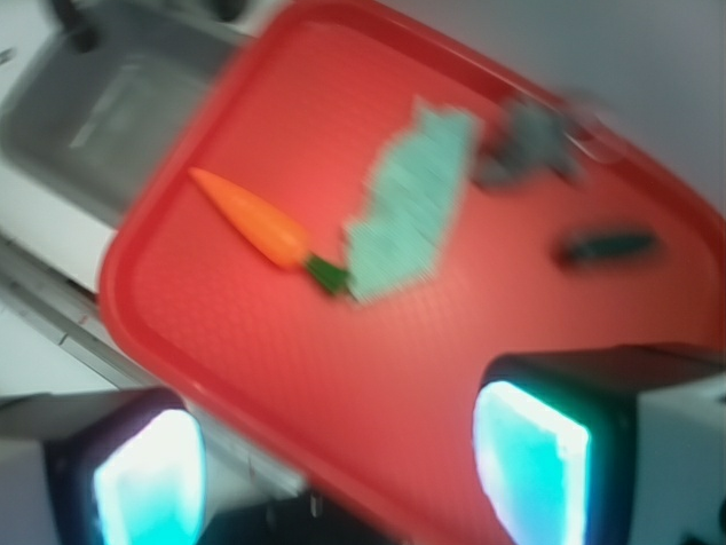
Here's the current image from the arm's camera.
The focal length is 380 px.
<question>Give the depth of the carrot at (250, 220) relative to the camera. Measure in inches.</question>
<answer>Approx. 9.0 in</answer>
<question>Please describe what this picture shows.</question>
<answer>A robot gripper's two glowing fingertips are positioned over a red tray holding an orange carrot, a pale green cloth-like piece, a grey object and a dark green object, with a grey basin beside the tray.</answer>
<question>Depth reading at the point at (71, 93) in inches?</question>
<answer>Approx. 10.2 in</answer>
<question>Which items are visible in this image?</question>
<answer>A red tray, an orange carrot with a green top, a pale green cloth-like piece, a blurry grey object, a dark green elongated object, a grey basin and two gripper fingers are visible.</answer>
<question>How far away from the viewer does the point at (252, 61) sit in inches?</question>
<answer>Approx. 10.0 in</answer>
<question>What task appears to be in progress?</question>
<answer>Possibly picking up items from a tray.</answer>
